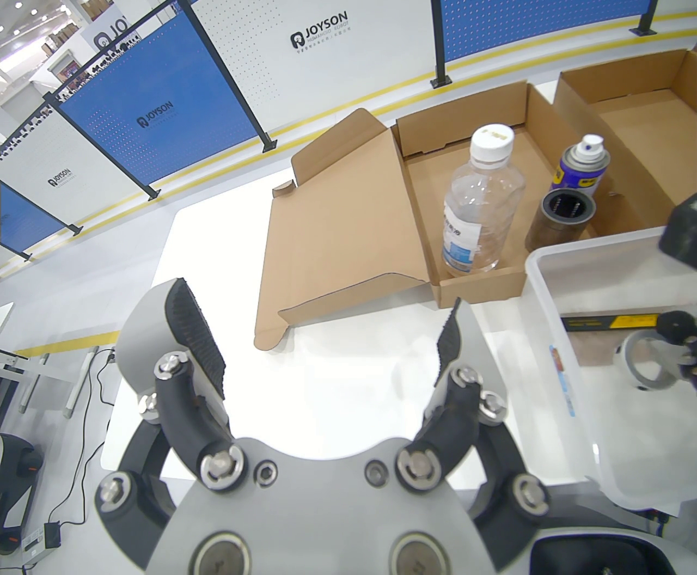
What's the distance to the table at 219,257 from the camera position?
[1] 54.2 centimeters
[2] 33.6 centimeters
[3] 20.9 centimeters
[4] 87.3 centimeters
[1]
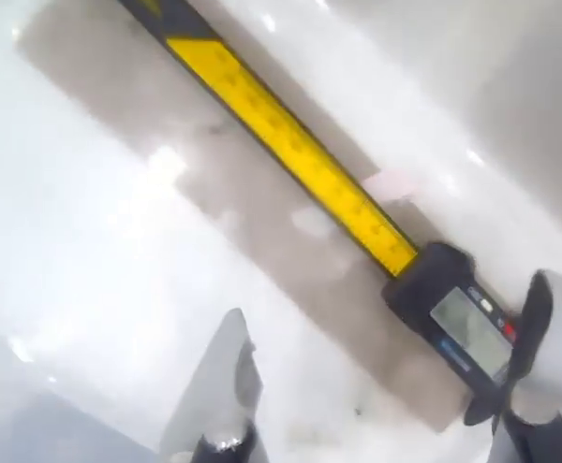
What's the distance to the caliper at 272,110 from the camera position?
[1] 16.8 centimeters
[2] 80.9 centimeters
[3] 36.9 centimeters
[1]
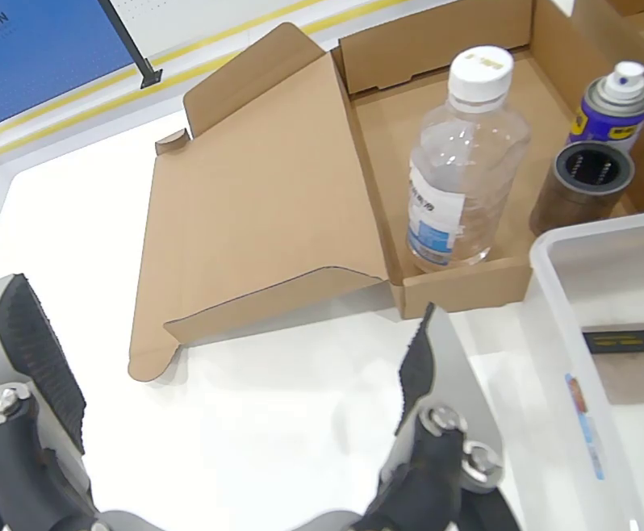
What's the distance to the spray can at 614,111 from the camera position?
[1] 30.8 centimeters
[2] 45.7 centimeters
[1]
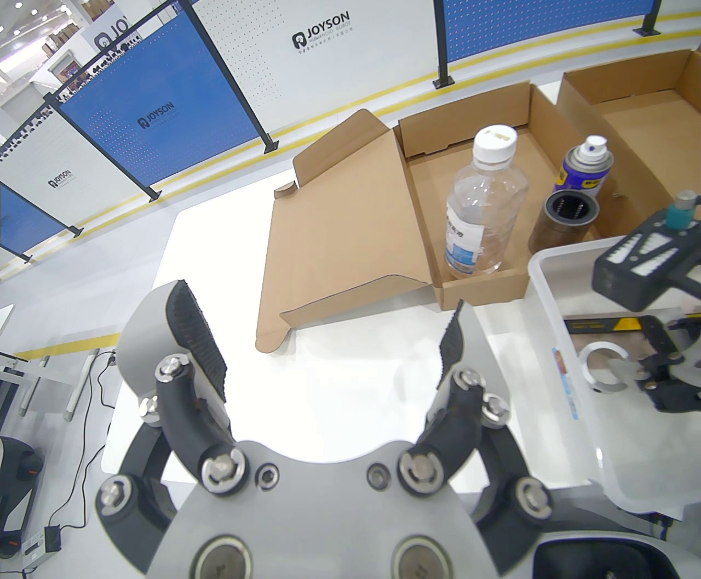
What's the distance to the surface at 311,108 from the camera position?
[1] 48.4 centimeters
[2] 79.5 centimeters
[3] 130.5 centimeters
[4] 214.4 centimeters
[4]
